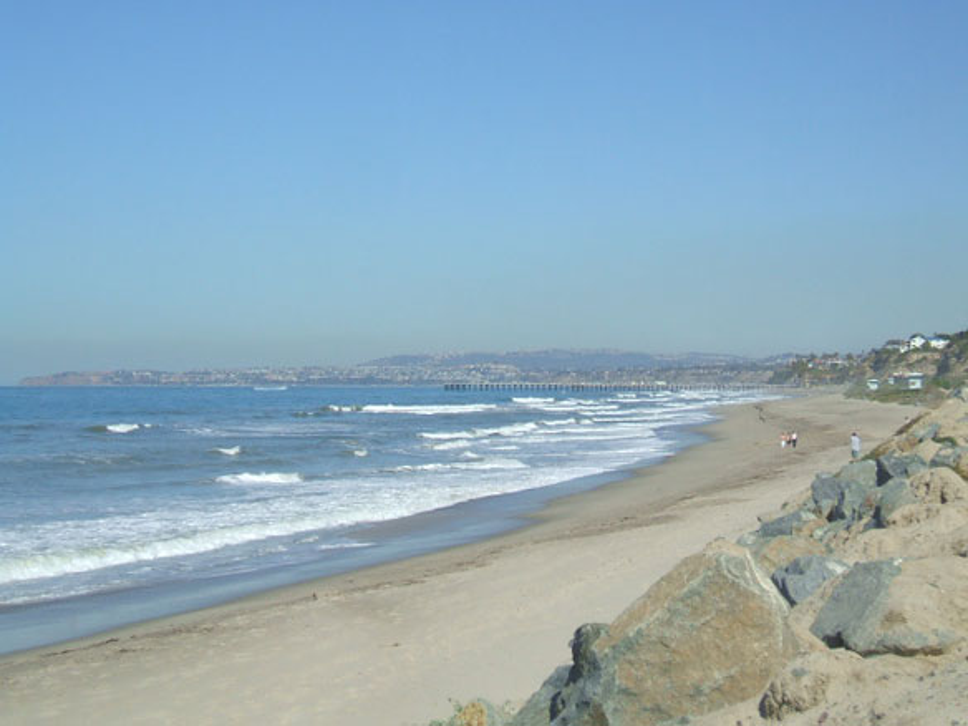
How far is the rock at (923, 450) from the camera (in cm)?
1178.1
